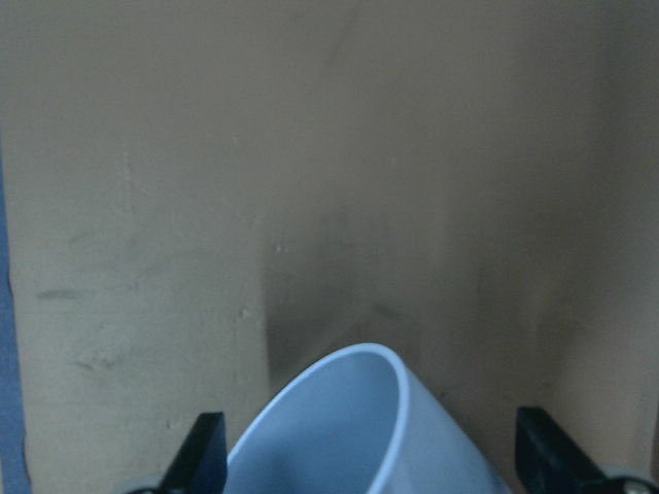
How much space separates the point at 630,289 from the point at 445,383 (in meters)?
0.074

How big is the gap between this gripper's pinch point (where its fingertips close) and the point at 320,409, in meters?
0.017

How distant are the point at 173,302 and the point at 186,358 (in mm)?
21

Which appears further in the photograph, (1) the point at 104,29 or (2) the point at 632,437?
(2) the point at 632,437

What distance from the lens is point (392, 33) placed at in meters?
0.152

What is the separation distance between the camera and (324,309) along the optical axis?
0.543 feet

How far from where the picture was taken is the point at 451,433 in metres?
0.158

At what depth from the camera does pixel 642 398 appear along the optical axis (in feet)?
0.577

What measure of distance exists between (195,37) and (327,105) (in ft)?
0.152

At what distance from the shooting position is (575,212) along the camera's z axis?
0.164m

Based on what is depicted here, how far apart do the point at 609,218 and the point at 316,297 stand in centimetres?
10.5

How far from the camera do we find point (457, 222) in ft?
0.534

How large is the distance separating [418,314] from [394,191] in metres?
0.044

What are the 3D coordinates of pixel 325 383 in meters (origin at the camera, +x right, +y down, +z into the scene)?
(-0.002, 0.047, 0.165)

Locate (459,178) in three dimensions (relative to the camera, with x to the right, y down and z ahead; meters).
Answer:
(0.043, -0.024, 0.160)

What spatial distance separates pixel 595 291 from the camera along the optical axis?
16.9 cm

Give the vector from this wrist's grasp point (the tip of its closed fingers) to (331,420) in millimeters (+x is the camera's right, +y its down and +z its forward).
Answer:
(-12, 2, 5)

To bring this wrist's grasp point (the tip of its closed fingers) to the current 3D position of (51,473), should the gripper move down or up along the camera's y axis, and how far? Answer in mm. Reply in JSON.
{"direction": "down", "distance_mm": 23}

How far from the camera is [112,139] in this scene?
0.504 ft

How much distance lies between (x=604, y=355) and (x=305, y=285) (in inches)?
4.38

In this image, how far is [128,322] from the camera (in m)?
0.163

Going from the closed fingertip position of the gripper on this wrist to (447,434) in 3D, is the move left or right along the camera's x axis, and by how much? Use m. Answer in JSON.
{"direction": "right", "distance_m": 0.026}

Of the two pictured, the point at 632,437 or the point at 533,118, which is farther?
the point at 632,437

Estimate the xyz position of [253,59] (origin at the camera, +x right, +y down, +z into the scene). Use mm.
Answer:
(-24, -60, 152)
